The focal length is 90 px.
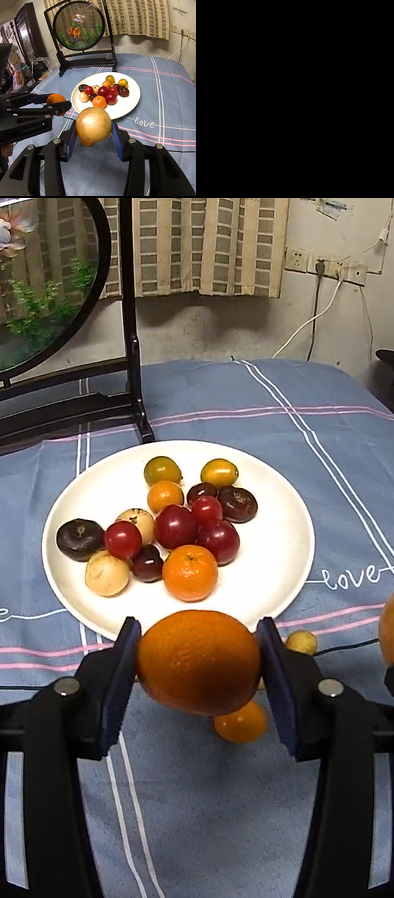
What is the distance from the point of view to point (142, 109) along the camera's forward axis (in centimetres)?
28.8

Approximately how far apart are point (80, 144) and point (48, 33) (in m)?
1.634

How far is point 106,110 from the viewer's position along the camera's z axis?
0.310m

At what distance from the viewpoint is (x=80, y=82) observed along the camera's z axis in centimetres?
41.1

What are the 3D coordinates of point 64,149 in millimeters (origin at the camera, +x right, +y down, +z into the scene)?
(-28, 43, 67)

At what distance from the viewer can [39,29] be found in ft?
3.455

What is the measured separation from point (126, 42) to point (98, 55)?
20.61 inches

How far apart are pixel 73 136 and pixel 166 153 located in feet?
0.298

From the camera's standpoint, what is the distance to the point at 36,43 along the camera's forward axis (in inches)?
43.66

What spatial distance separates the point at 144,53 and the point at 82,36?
2.736ft

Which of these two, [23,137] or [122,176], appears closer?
[23,137]

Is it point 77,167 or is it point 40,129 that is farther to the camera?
point 77,167

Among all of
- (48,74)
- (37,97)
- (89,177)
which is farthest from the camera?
(48,74)

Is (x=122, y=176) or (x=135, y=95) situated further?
(x=135, y=95)

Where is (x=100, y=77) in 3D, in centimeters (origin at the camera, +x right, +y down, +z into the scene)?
(1.0, -9.4, 42.7)

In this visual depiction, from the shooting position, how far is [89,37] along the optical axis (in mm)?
414

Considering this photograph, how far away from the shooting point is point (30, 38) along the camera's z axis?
1.008 m

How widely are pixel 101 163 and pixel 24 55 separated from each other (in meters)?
2.175

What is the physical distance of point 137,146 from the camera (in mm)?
66

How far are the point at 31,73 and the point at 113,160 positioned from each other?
203.8 centimetres

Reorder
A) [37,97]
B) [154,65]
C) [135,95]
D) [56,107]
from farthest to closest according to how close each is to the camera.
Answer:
[154,65], [135,95], [37,97], [56,107]

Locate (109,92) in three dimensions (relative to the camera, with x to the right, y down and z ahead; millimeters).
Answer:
(39, -17, 319)

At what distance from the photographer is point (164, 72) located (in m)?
0.375
